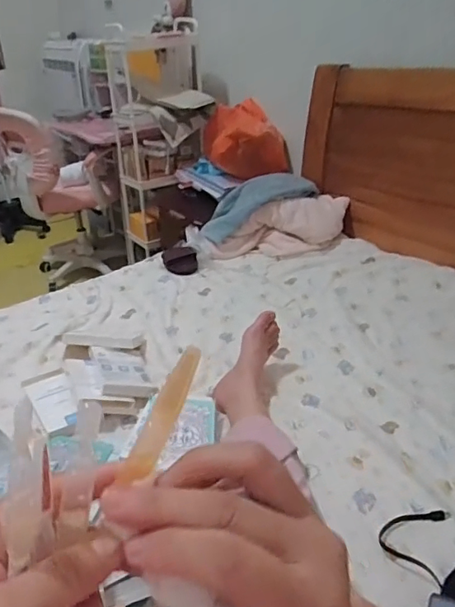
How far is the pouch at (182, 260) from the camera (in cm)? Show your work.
Opposite edges: (162, 260), (198, 260)
Real size ~ 10.4 cm
Size in pixels = 198 - 162 = 36 px
Focal length ~ 510 px
Depth = focal length * real size / size in pixels = 510 * 10.4 / 36 = 147.3 cm
